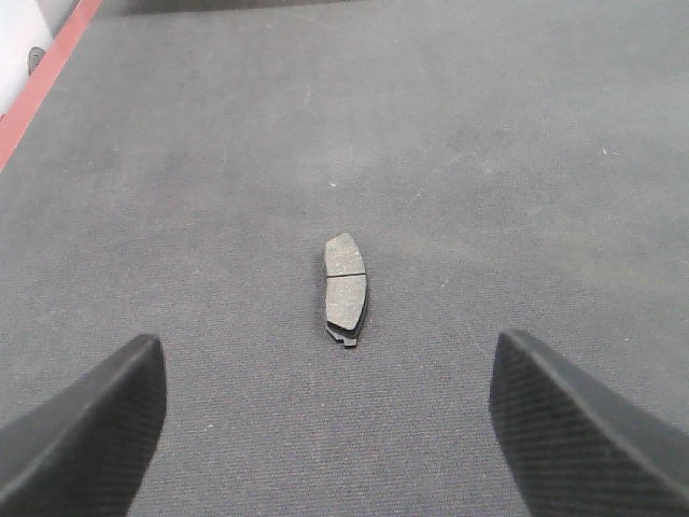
Query: Estimate the distance from the camera to pixel (219,86). [mm]
Result: Along the camera's viewing axis, pixel (219,86) is 687 millimeters out.
Query: How far off is pixel (239,497) from pixel (374,438)? [mm]
Result: A string stretched from pixel (374,438) to pixel (239,497) would measure 93 millimeters.
Query: how far past pixel (239,497) is pixel (423,243), depth-wise
[mm]
Result: Along the optical axis, pixel (423,243) is offset behind pixel (239,497) by 135 millimeters.
Query: Is distance camera to pixel (374,438) smaller than 710 millimeters? Yes or no?
Result: yes
Query: Distance of pixel (536,257) from the lens? [mm]
Result: In camera coordinates, pixel (536,257) has a depth of 452 millimeters.
Query: does pixel (45,495) sit closer to the lens than pixel (332,311) does
Yes or no?
Result: yes
Query: Give an estimate of the distance between pixel (332,311) and pixel (45,495). [mm]
Result: Pixel (332,311) and pixel (45,495) sit about 346 millimeters from each other.
Query: Taking depth into account, what's the distance between pixel (536,257) and pixel (219,86)? [mm]
Result: A straight line from pixel (536,257) to pixel (219,86) would be 449 millimeters long.
